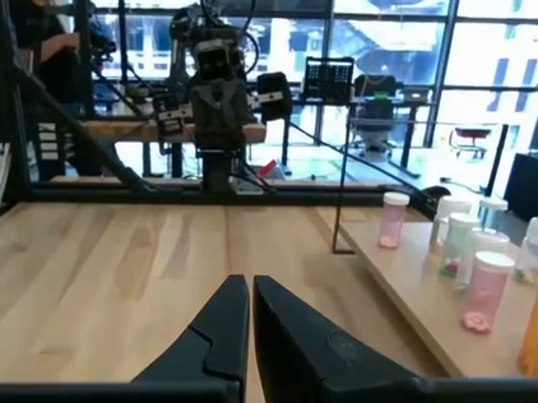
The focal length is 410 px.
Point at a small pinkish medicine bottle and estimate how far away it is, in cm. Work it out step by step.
Pixel: (397, 199)
Endpoints: (389, 247), (397, 193)
Apparent size = sqrt((397 - 389)^2 + (247 - 193)^2) = 55 px
Real size: about 6.3 cm
Depth = focal length * real size / apparent size = 410 * 6.3 / 55 = 47.0 cm
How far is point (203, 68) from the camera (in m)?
0.558
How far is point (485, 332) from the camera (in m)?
0.320
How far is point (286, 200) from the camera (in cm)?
78.6
